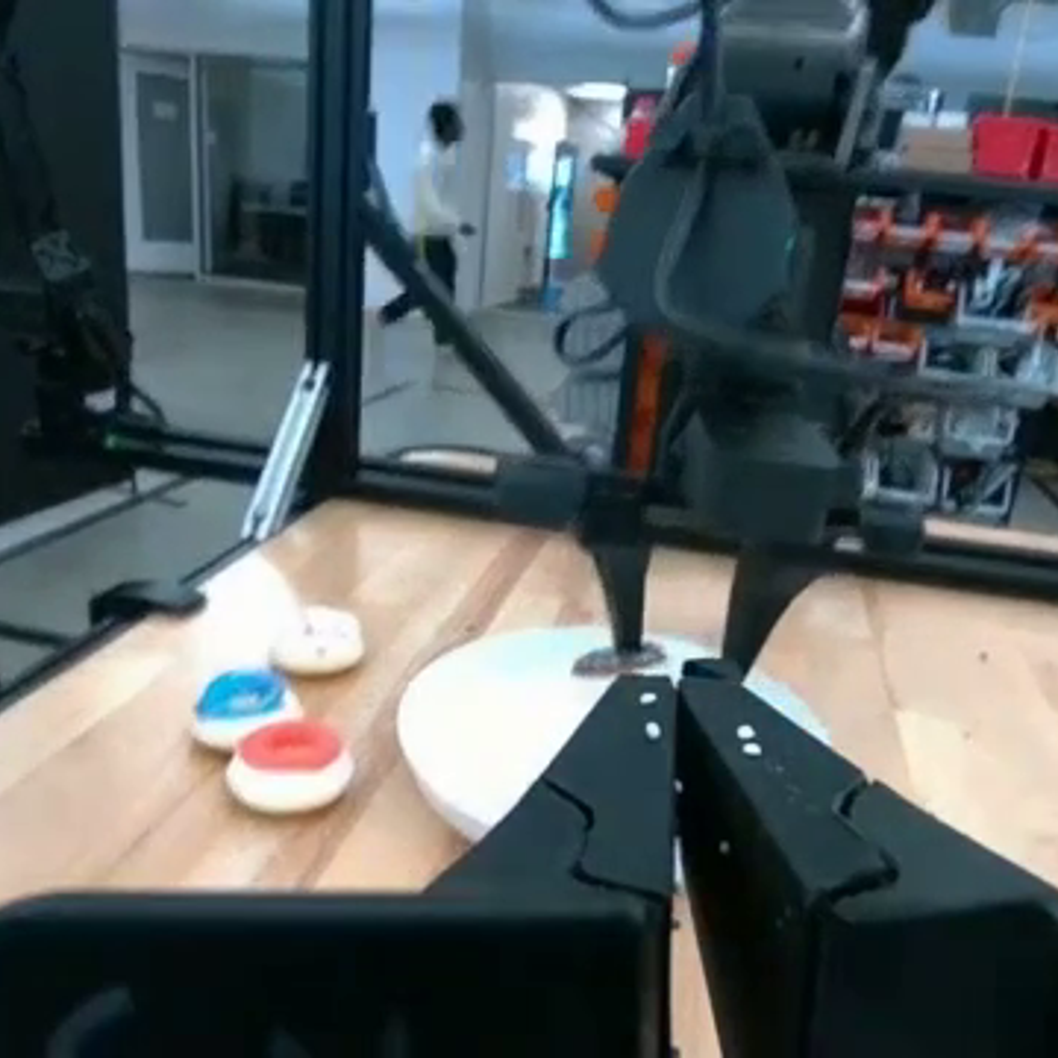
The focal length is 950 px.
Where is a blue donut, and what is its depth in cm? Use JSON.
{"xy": [242, 695], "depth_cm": 43.6}
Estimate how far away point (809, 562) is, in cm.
40.3
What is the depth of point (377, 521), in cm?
72.9
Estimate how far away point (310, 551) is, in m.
0.66
